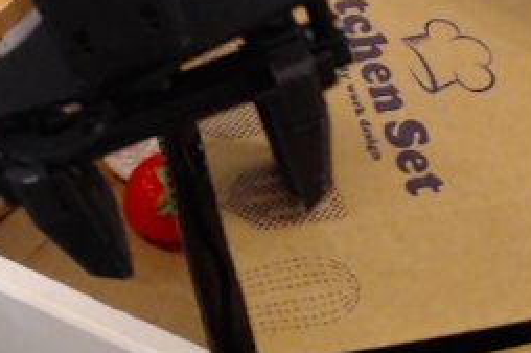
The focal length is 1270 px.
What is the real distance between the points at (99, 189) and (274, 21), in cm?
7.8
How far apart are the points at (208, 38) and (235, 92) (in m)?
0.02
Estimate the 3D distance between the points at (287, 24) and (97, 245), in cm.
7.8
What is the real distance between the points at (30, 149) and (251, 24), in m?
0.06
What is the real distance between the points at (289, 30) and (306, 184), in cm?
4.6
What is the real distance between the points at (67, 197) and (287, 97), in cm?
6.1
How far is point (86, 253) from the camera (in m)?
0.34
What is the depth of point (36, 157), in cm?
31.2
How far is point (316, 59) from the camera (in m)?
0.32
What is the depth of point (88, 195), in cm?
32.9
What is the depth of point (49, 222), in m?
0.32
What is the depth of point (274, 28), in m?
0.32
